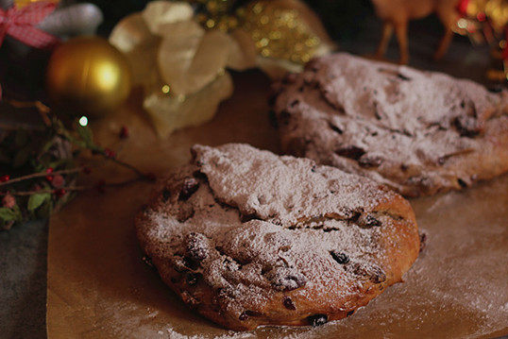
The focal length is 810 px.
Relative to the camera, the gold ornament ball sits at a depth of 0.620 m.
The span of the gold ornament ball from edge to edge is 0.065 m.
